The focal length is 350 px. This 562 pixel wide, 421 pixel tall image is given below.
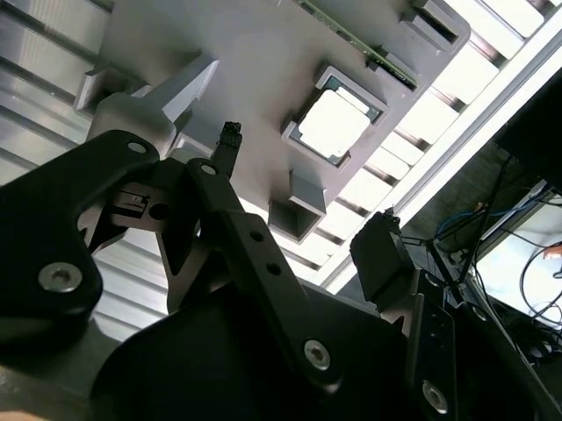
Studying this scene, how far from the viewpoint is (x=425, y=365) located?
0.242 feet

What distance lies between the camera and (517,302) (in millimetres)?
1400

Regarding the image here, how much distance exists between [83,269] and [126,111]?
91 millimetres

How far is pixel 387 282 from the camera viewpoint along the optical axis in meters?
0.125

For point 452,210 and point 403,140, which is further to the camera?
point 452,210

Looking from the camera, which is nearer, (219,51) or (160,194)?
(160,194)

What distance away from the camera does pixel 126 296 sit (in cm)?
39.5

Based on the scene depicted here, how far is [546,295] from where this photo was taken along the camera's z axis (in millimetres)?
1373

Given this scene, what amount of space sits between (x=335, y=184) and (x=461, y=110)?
0.383 ft

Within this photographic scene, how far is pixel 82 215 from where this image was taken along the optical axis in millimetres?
74

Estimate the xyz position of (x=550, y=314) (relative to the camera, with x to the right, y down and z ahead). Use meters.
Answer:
(1.129, 0.441, 1.436)

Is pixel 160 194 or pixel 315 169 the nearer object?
pixel 160 194

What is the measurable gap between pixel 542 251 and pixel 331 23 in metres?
1.411

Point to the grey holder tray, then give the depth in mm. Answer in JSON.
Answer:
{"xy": [255, 53], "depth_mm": 249}

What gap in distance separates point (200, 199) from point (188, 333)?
0.138ft

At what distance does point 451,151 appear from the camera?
29.6 centimetres

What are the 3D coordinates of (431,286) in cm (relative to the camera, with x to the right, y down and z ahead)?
(5.0, 2.6, 11.5)

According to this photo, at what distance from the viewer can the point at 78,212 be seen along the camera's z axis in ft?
0.237
